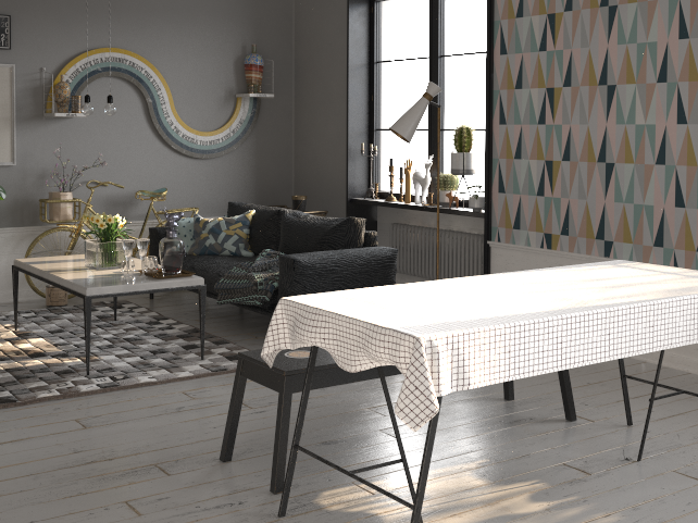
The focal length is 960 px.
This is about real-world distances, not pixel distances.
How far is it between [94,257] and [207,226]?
161cm

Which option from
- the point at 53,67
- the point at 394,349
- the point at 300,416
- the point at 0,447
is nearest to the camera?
the point at 394,349

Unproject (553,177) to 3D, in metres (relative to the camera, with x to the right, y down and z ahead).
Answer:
(1.37, -0.56, 6.39)

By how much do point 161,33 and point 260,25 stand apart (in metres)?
0.98

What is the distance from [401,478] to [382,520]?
0.42 metres

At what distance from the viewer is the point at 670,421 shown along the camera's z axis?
4681 millimetres

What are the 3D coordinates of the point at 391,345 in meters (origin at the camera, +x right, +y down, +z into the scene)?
(0.13, 0.25, 2.94)

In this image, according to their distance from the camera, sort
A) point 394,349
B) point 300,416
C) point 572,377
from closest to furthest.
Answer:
1. point 394,349
2. point 300,416
3. point 572,377

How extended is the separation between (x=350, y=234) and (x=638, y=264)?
103 inches

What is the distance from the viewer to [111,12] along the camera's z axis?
7.98 meters

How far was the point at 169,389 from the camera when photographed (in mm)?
5214

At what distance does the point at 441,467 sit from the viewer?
406 centimetres

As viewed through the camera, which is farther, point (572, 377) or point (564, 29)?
point (564, 29)

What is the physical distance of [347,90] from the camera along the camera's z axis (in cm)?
825

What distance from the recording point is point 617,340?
333cm

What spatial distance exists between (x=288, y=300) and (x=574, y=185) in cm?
334

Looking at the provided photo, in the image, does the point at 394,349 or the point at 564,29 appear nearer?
the point at 394,349

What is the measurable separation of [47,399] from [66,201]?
9.90ft

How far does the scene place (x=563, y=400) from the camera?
15.3 ft

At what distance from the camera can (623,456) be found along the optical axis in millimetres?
4194

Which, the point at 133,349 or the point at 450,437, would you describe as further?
the point at 133,349

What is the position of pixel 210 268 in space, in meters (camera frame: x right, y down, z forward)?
(-1.01, 0.04, 7.08)

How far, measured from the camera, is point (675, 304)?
11.5ft
